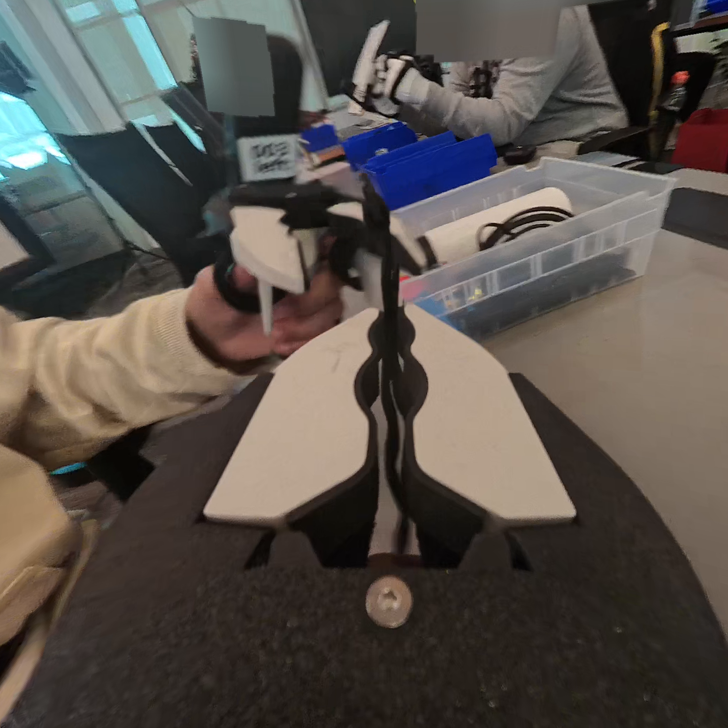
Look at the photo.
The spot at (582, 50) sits 36.7in from the camera.
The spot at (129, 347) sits 13.3in from the camera.
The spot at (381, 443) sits 13.1in from the camera.
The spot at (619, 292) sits 14.9in from the camera.
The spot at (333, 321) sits 10.5in from the camera.
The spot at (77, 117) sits 154.8in from the camera.
